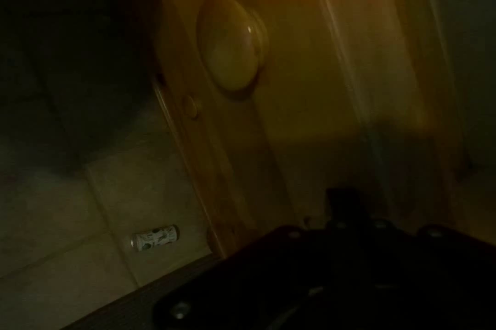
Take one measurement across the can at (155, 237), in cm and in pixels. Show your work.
True span: about 11.1 cm
Opposite edges: (131, 244), (179, 231)
Apparent span = sqrt((179 - 131)^2 + (244 - 231)^2) = 50 px
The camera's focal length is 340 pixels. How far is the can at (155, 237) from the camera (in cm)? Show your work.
Distance from the camera = focal length * true span / apparent span = 340 * 11.1 / 50 = 75.5 cm
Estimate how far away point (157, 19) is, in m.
0.609
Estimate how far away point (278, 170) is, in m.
0.210
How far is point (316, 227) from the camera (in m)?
0.203
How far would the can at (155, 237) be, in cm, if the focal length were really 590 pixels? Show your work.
Distance from the camera = focal length * true span / apparent span = 590 * 11.1 / 50 = 131.0 cm
